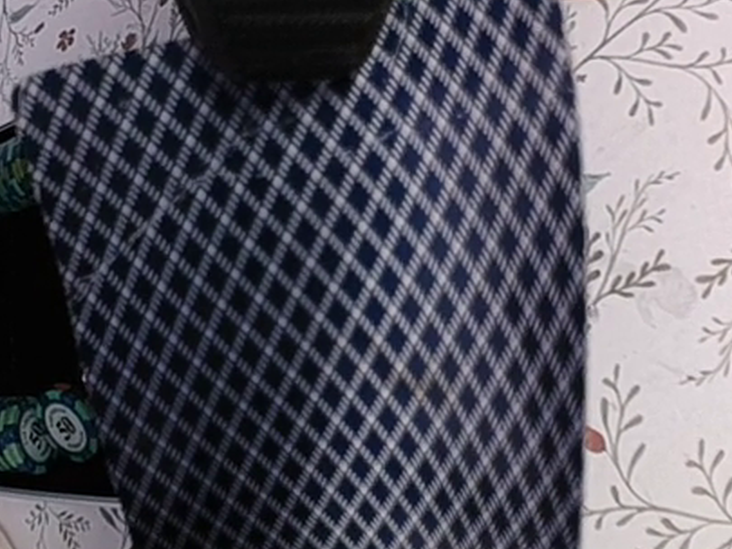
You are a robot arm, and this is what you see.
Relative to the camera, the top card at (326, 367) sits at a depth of 0.06 metres.
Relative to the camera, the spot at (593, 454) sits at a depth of 0.21 metres.
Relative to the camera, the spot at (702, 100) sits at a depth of 0.21 metres.
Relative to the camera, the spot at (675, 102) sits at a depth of 0.21 metres.
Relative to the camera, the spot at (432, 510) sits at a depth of 0.06 metres.
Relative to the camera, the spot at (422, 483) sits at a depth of 0.06 metres.
